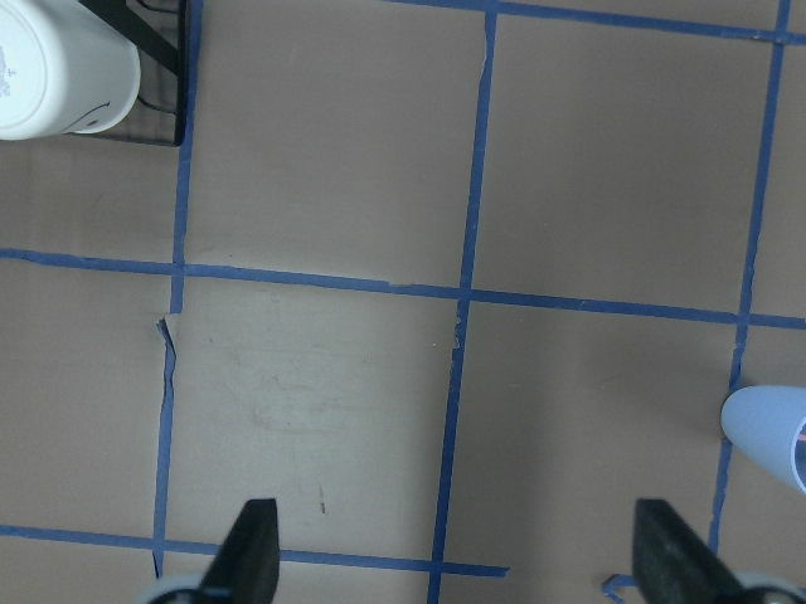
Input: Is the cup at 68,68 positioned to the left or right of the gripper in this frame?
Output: The cup at 68,68? left.
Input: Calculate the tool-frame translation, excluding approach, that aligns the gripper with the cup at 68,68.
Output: You'd move 205 mm to the left and 171 mm up.
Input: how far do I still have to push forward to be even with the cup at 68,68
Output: The cup at 68,68 is 189 mm ahead.
